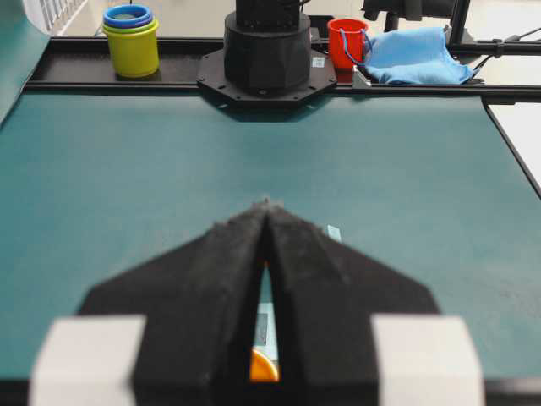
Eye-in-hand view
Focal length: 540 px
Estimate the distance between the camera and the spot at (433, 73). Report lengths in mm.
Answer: 388 mm
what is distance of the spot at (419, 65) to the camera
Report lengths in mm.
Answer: 390 mm
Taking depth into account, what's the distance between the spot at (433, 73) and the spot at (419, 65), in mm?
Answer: 11 mm
